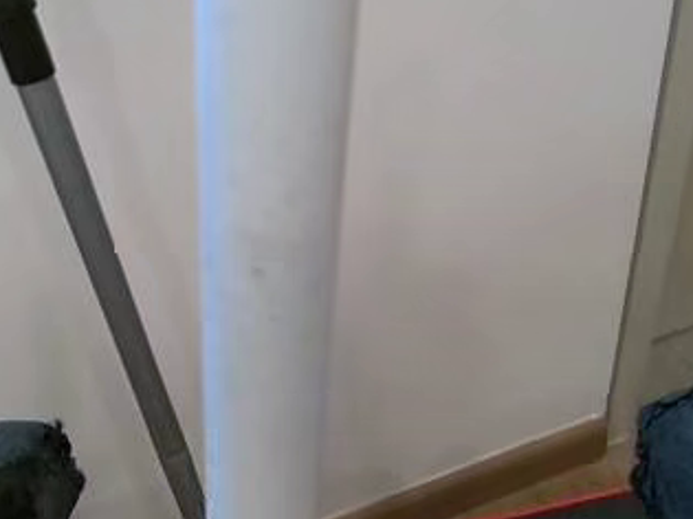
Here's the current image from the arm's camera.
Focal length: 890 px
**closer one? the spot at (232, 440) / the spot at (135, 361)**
The spot at (232, 440)

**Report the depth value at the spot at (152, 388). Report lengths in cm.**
Approximately 57.1 cm

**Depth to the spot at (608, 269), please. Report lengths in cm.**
Approximately 83.5 cm

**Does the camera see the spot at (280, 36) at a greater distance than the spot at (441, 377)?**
No

